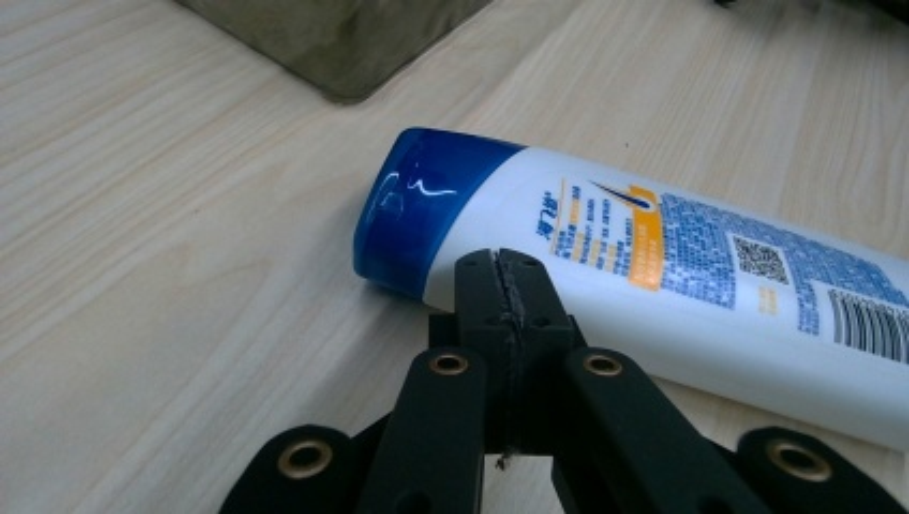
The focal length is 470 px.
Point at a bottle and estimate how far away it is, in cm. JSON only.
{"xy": [753, 307], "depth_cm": 11.7}
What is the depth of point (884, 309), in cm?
12.0
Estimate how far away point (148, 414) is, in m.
0.109
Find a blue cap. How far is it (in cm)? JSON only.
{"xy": [440, 163], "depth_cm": 10.4}
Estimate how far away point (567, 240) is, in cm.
11.2
